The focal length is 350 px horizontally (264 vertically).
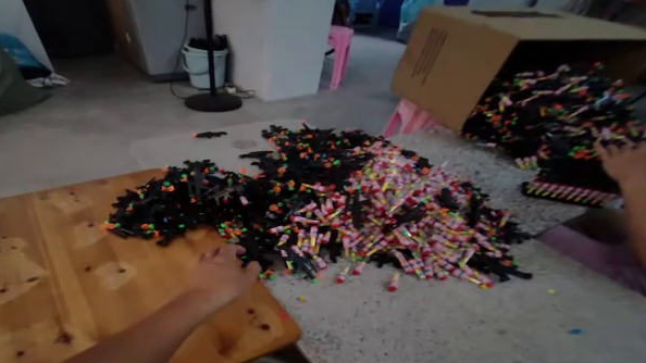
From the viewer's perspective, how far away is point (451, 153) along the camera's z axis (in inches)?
48.80

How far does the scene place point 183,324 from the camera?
13.14 inches

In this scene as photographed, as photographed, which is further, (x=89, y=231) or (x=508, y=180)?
(x=508, y=180)

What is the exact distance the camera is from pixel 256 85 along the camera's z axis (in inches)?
122.39

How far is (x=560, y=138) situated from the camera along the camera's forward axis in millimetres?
1218

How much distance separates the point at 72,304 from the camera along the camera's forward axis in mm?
443

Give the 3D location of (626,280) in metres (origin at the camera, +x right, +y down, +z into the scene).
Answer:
(0.688, 0.311, 0.874)

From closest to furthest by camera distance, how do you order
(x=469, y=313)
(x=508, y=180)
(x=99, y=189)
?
1. (x=469, y=313)
2. (x=99, y=189)
3. (x=508, y=180)

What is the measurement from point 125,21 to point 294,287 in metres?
3.608

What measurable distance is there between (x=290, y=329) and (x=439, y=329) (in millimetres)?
249

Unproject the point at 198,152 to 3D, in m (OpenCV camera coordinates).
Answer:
(-0.374, -0.112, 1.052)

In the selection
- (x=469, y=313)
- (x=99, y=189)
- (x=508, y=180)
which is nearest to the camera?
(x=469, y=313)

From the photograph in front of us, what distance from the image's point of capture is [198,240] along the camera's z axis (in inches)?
24.53

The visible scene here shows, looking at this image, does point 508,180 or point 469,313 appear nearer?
point 469,313

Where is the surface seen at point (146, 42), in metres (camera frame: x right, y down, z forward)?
(-1.445, -1.438, 3.081)

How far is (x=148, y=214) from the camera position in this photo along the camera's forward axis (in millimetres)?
653

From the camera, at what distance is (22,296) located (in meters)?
0.445

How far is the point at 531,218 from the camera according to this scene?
931 mm

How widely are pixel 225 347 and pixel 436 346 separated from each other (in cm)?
32.8

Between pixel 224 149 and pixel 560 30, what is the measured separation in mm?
1021

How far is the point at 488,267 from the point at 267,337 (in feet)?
1.574

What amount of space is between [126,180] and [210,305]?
56.9 cm
